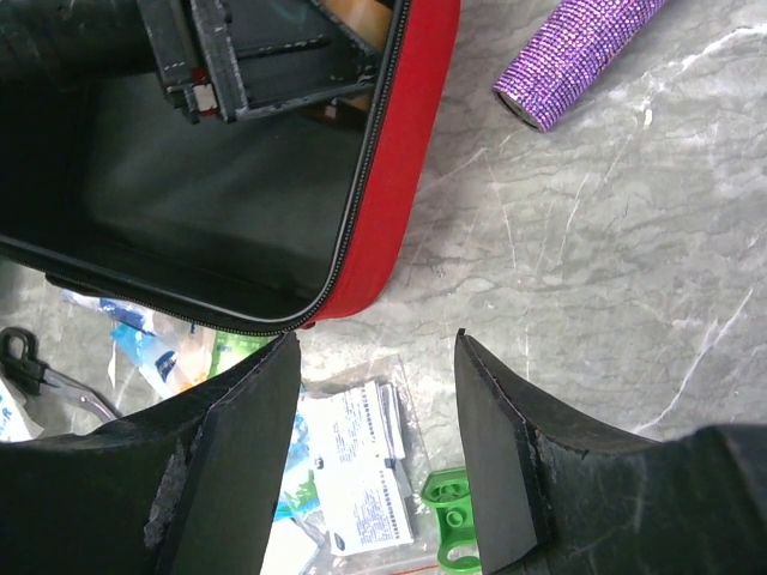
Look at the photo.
does the gripper need to shift right to line up with the purple roll located at (575, 54)
Reply YES or NO.
Answer: YES
Is the purple roll located at (575, 54) still farther away than 30 centimetres along the line the tool tip is pointing? Reply YES or NO.
Answer: NO
